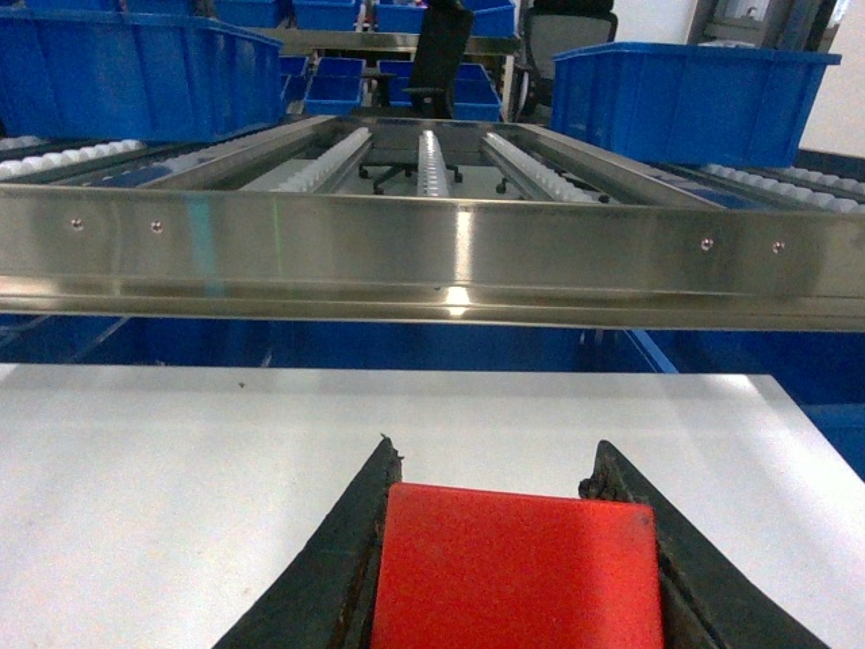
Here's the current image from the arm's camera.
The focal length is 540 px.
**Planning a pinch grasp on the blue crate at [683, 104]: how wide is it?**
17.5 centimeters.

**Can you estimate how long the blue crate at [683, 104] is?**
48.1 centimeters.

**Who's farther from the camera here, the plain red magnetic block or the blue crate at [683, 104]?**
The blue crate.

